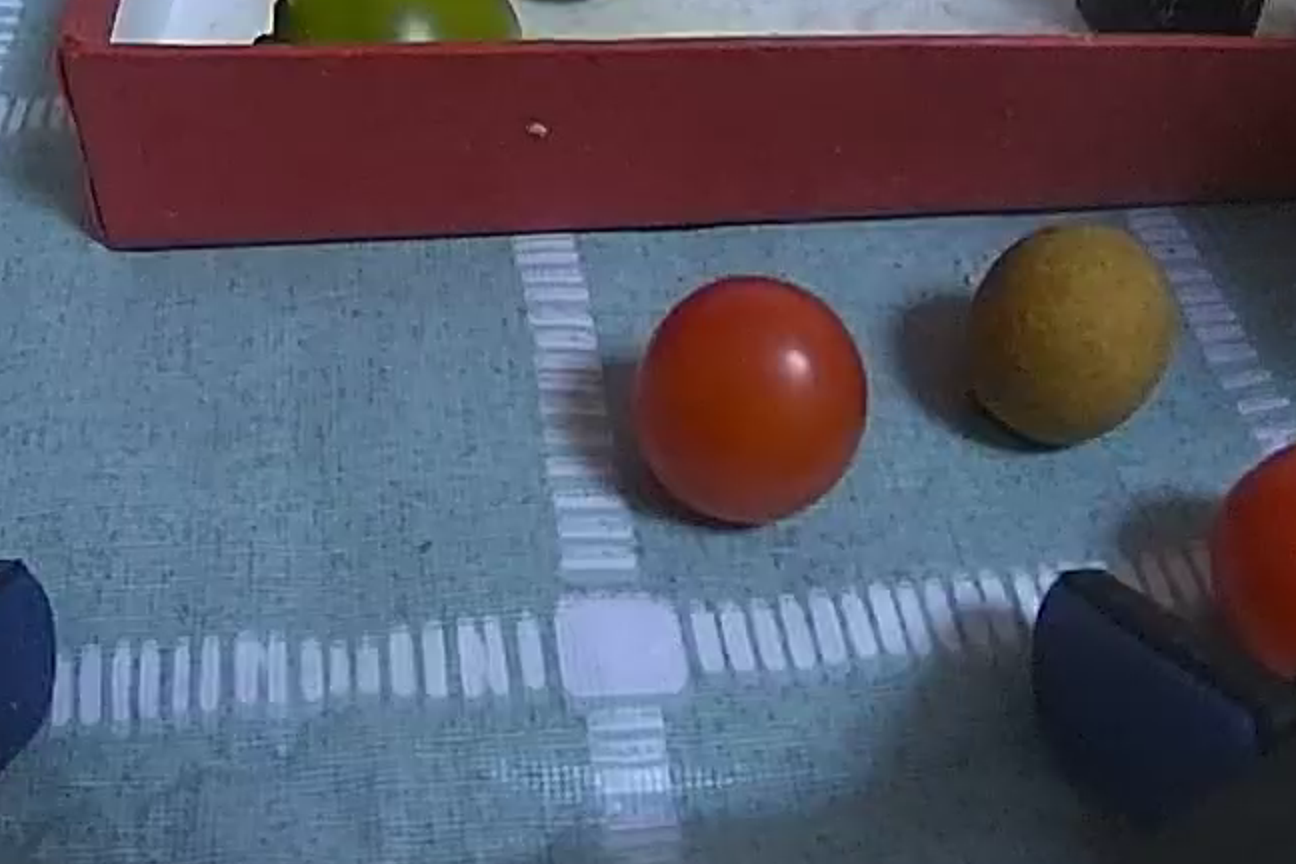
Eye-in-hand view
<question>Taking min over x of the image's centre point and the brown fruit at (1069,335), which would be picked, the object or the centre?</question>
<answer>The centre.</answer>
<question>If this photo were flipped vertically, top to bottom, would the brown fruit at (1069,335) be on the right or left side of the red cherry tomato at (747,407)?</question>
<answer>Right.</answer>
